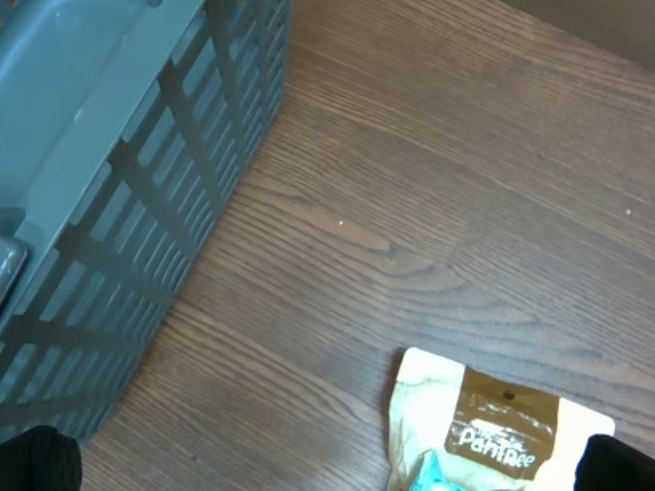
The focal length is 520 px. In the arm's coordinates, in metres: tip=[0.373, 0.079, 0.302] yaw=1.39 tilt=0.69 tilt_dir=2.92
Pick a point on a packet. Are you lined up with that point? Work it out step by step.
Packet: pixel (489, 435)
Spot straight below the gripper: (306, 411)
Error right in the picture: about 0.122 m
Error up in the picture: about -0.013 m
Picture right, in the arm's axes = (cos(yaw), sin(yaw)) = (cos(1.39), sin(1.39)) = (0.180, 0.984)
Picture up, in the arm's axes = (-sin(yaw), cos(yaw)) = (-0.984, 0.180)
Move = error right * picture right + error up * picture up = 0.122 * (0.180, 0.984) + (-0.013) * (-0.984, 0.180) = (0.035, 0.118) m
Target = tip + move = (0.373, 0.079) + (0.035, 0.118) = (0.408, 0.197) m
Length of the move = sqrt(0.035^2 + 0.118^2) = 0.123 m
Lined up (within 0.02 m)? 0.123 >= 0.02, so no
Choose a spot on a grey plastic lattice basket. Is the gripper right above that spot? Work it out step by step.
Grey plastic lattice basket: pixel (40, 120)
Spot straight below the gripper: (306, 411)
Error right in the picture: about -0.220 m
Error up in the picture: about 0.226 m
Picture right, in the arm's axes = (cos(yaw), sin(yaw)) = (cos(1.39), sin(1.39)) = (0.180, 0.984)
Picture up, in the arm's axes = (-sin(yaw), cos(yaw)) = (-0.984, 0.180)
Move = error right * picture right + error up * picture up = -0.220 * (0.180, 0.984) + 0.226 * (-0.984, 0.180) = (-0.262, -0.176) m
Target = tip + move = (0.373, 0.079) + (-0.262, -0.176) = (0.111, -0.097) m
Length of the move = sqrt((-0.262)^2 + (-0.176)^2) = 0.316 m
Lined up (within 0.02 m)? 0.316 >= 0.02, so no
